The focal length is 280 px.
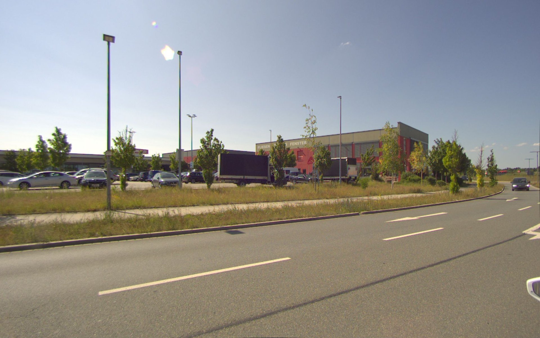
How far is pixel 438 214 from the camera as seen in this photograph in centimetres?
1096

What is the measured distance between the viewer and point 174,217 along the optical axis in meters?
9.22

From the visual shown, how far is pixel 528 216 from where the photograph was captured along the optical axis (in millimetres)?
10444

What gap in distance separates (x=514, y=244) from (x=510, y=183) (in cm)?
4323

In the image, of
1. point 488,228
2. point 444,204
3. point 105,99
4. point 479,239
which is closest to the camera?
point 479,239

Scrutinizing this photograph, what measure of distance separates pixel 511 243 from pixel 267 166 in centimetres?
2381

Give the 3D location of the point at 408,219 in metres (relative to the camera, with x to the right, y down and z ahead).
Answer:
(4.85, 1.64, 9.85)

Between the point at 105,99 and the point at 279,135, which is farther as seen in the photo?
the point at 279,135

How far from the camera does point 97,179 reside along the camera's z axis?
20.3 m

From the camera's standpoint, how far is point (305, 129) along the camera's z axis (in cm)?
2187

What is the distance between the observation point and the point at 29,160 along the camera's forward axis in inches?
1636

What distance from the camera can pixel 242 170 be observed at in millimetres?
28357

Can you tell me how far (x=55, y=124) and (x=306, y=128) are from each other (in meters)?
26.6

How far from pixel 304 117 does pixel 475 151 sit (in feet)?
75.6

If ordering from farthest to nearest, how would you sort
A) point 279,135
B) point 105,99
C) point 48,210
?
point 279,135 → point 105,99 → point 48,210

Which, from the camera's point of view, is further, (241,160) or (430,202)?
(241,160)

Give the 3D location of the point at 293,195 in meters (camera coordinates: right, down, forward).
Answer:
(1.39, 1.52, 18.23)

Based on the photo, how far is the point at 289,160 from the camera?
55.3 meters

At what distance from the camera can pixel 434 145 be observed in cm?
4641

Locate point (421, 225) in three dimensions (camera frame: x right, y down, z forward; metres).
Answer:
(4.62, 1.62, 8.56)

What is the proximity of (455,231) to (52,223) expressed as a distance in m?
11.6

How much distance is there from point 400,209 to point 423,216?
254cm
